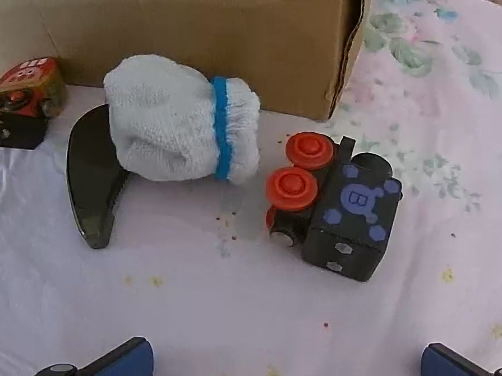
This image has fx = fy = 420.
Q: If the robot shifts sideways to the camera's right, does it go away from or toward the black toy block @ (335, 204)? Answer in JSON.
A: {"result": "toward"}
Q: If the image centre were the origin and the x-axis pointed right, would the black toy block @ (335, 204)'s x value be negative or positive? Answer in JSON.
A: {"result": "positive"}
